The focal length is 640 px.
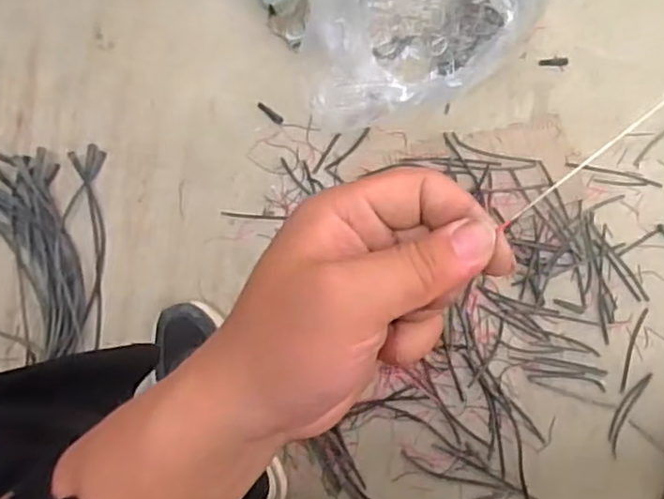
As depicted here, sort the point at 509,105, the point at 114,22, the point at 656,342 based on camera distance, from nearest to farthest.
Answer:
the point at 656,342 < the point at 509,105 < the point at 114,22

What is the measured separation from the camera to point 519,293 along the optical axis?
766 millimetres

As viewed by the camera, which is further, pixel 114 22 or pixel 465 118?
pixel 114 22

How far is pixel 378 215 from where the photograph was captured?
234 millimetres

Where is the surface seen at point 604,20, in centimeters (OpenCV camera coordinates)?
(37.0, -30.7, 82.5)

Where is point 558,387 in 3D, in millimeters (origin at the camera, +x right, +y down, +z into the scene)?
(277, 169, 738)

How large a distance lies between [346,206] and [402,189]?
2.1cm

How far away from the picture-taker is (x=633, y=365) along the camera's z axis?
0.729 metres

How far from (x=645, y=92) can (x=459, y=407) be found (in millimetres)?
473

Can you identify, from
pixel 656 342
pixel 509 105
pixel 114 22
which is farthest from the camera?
pixel 114 22

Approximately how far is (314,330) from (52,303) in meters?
0.703

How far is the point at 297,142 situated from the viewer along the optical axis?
0.846 m

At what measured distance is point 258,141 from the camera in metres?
0.851

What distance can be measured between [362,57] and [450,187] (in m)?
0.609

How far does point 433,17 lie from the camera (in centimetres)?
83.0

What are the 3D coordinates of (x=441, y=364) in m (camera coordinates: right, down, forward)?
(0.137, 0.140, 0.763)

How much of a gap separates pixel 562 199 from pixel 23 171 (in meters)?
0.658

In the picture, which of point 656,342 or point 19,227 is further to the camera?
point 19,227

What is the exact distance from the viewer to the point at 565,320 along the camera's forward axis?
752 millimetres

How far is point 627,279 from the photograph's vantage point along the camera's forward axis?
750 mm

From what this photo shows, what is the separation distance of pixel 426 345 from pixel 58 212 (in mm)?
711

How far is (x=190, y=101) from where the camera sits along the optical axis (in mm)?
878

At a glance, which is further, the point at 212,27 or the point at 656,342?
the point at 212,27
